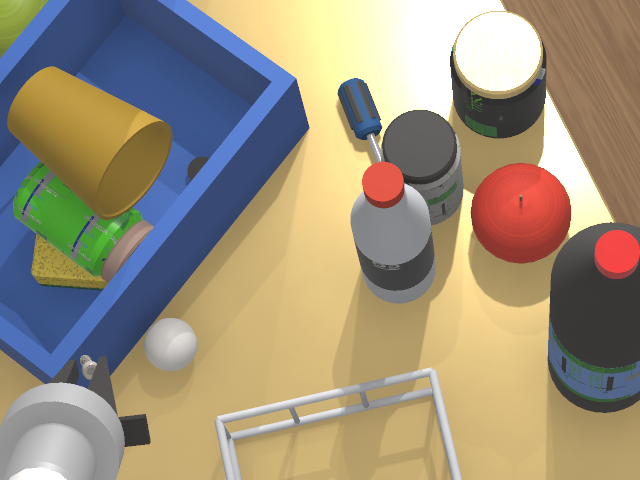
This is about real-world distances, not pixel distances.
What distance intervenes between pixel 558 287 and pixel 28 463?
1.353ft

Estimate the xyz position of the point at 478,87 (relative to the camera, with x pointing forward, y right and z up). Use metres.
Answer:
(1.863, 0.124, 0.119)

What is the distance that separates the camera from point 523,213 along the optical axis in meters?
1.866

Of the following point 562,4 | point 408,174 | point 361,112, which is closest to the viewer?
point 408,174

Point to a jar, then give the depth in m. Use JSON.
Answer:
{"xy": [498, 74], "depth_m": 1.864}

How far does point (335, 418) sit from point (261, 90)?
26.9cm

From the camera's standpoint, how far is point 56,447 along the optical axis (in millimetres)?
1499

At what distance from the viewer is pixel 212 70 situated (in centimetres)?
197.1

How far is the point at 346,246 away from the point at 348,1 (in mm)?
214

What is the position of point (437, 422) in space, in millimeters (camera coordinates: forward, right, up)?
(1899, 93, -145)

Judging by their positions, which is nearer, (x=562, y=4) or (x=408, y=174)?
(x=408, y=174)

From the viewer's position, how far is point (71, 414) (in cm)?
153.3

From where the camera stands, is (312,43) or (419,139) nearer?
(419,139)

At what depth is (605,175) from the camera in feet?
8.879

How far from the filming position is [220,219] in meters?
1.923

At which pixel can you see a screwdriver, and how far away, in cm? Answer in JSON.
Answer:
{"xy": [361, 112], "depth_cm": 195.2}

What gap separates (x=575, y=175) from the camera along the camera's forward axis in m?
1.947

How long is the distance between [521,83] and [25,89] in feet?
1.263

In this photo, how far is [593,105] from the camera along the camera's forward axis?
8.959 ft
